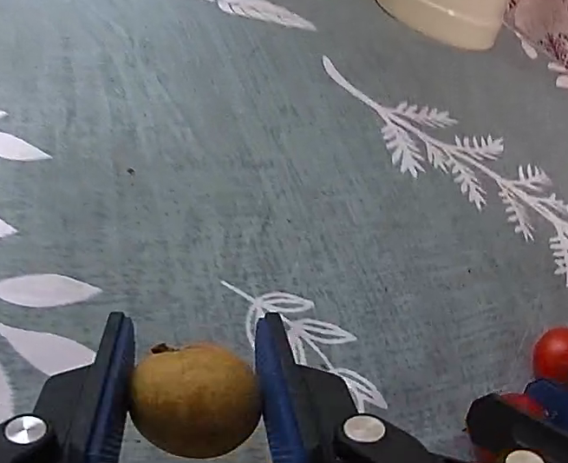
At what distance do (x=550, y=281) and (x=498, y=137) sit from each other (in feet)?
0.392

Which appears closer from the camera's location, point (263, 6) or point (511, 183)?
point (511, 183)

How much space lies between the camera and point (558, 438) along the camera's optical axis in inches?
5.52

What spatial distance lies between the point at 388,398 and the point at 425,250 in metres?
0.083

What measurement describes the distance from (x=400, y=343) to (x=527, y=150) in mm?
202

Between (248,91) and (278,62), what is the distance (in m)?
0.041

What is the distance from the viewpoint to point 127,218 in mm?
221

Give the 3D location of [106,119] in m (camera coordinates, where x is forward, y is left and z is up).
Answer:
(0.260, 0.091, 0.058)

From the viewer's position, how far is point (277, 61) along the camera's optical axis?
0.332 meters

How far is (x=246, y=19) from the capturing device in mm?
364

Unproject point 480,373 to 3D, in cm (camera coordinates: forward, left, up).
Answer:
(21.2, -8.5, -6.0)

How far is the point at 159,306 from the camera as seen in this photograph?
0.647 ft

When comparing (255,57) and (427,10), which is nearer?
(255,57)

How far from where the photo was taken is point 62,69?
0.280m

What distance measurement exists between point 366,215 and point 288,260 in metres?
0.053

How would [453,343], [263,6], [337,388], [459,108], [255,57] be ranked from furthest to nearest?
[263,6]
[459,108]
[255,57]
[453,343]
[337,388]

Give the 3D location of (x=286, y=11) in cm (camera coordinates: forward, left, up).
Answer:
(38.7, -0.6, 16.7)

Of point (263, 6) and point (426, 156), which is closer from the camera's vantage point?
point (426, 156)

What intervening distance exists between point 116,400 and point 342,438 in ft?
0.135

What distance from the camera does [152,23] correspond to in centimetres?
33.2

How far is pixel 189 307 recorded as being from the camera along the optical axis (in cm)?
20.0

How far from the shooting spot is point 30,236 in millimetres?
201

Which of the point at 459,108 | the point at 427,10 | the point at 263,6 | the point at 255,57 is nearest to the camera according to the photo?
the point at 255,57
